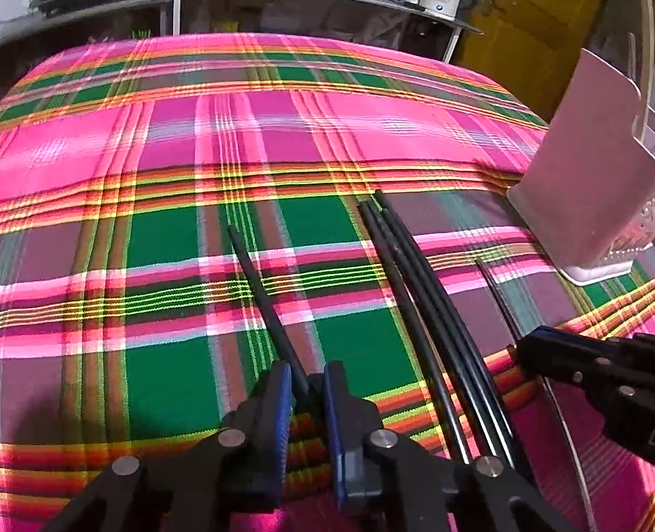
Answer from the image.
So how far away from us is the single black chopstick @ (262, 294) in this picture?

The distance between the camera and the single black chopstick @ (262, 294) comes out to 0.146 m.

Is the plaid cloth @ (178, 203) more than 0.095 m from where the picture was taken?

Yes.

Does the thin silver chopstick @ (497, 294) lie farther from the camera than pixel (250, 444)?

Yes.

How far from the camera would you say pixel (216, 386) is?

The depth of pixel (216, 386) is 0.117 m.

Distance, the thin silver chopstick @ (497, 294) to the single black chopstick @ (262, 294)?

The Euclidean distance from the thin silver chopstick @ (497, 294) to the single black chopstick @ (262, 294) measures 0.127 m.

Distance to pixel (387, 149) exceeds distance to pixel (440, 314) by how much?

From the viewpoint, pixel (387, 149) is farther than pixel (440, 314) by approximately 0.082 m.

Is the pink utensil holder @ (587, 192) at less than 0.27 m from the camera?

Yes.

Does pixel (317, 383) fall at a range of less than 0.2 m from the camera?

Yes.

